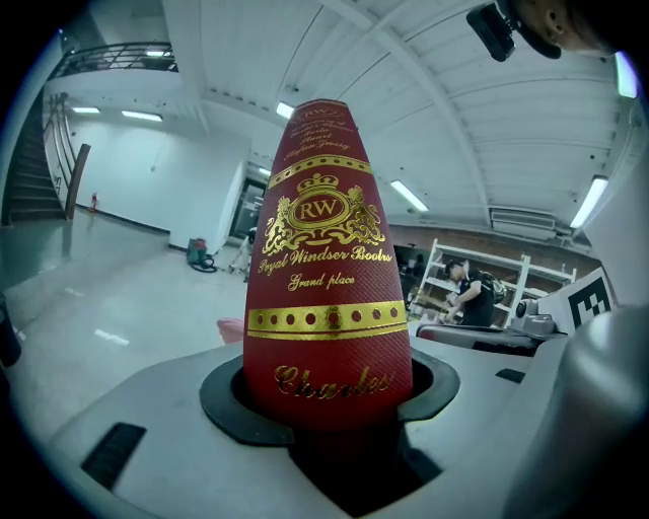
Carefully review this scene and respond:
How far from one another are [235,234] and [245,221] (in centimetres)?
54.4

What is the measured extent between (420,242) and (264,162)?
482.2cm

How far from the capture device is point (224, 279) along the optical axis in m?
2.204

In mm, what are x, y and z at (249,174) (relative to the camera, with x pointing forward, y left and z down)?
(4349, 2555, -2753)

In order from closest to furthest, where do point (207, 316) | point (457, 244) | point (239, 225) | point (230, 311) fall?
point (207, 316)
point (230, 311)
point (457, 244)
point (239, 225)

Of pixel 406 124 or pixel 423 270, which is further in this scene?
pixel 423 270

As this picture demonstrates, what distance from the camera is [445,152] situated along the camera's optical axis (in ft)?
5.458

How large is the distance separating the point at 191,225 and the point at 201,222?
0.228m

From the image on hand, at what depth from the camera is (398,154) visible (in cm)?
217.0

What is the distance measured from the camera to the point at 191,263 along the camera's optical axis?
2171 mm

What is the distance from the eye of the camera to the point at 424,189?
280.8 cm

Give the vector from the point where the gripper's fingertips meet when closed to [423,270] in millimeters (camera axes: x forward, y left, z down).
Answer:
(3284, -2312, 225)

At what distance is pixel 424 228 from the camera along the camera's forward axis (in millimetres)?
3985

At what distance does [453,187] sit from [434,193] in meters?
0.499

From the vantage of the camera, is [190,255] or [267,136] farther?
[267,136]

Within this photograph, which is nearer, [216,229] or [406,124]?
[406,124]

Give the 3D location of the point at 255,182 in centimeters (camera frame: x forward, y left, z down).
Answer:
(450.8, 241.7, -251.6)

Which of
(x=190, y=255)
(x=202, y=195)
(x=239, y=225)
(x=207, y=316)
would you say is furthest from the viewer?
(x=239, y=225)

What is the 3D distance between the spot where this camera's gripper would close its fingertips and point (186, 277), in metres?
2.608

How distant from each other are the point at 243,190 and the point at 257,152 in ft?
4.995

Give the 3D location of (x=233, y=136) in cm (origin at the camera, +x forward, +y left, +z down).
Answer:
(252.4, 207.0, -269.5)

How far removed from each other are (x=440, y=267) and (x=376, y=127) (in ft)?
10.391

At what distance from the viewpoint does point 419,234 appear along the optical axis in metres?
4.017

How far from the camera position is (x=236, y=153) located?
2.675 metres

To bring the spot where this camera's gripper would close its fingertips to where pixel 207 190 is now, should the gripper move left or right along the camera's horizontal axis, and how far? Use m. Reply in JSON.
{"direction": "left", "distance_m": 2.522}

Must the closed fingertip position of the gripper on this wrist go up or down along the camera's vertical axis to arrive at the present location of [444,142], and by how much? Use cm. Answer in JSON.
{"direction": "up", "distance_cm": 165.4}

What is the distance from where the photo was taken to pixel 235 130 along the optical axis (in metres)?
2.388
